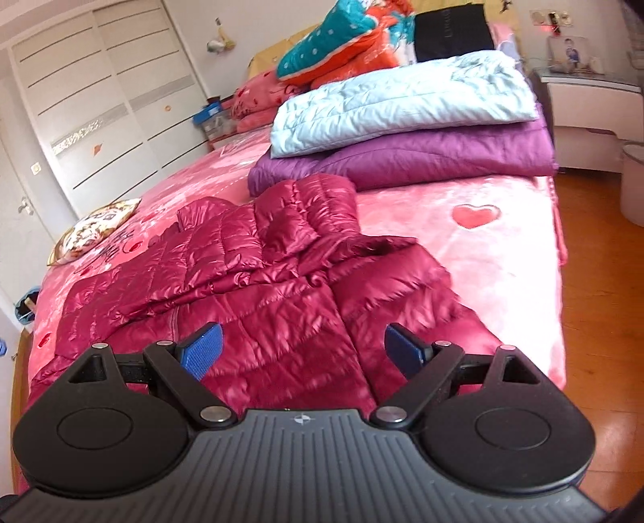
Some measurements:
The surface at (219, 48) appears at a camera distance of 1985 mm.
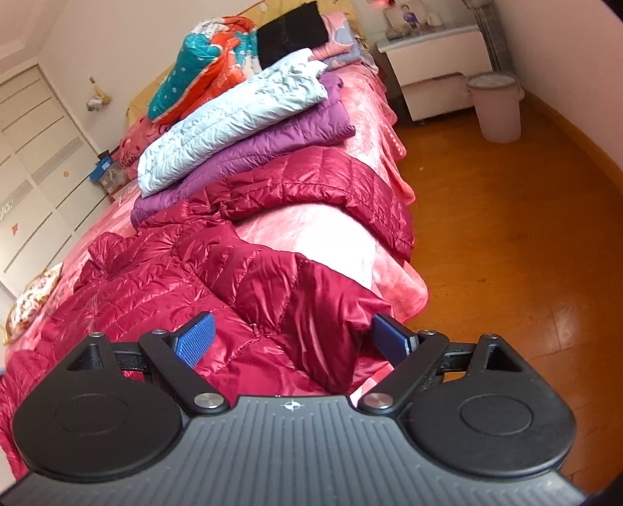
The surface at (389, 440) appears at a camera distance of 45 mm.
